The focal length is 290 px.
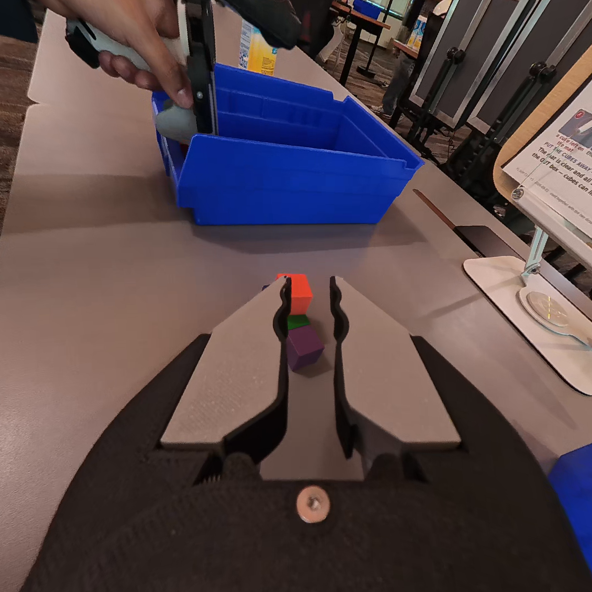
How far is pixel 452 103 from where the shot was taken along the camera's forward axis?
0.886 meters

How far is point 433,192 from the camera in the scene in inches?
23.26

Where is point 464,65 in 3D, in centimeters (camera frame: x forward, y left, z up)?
(83.8, -49.8, 67.1)

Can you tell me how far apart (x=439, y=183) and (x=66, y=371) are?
713 millimetres

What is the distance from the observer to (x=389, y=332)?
94 millimetres

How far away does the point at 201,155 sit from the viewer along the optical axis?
0.263m

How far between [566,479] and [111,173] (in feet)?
1.720

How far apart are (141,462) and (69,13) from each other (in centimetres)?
36.2

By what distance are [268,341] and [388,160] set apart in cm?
32.3

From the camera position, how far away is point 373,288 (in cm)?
33.8

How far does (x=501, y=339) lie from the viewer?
33.7 cm

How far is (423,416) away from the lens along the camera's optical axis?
66mm

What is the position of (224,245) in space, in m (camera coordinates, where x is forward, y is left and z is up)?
(0.322, 0.076, 0.055)

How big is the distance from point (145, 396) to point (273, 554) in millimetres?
49

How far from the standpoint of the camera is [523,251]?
1.710 ft

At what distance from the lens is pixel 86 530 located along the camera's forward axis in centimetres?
5.0

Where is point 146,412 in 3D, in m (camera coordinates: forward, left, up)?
(0.071, 0.036, -0.028)

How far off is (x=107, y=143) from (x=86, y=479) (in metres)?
0.449
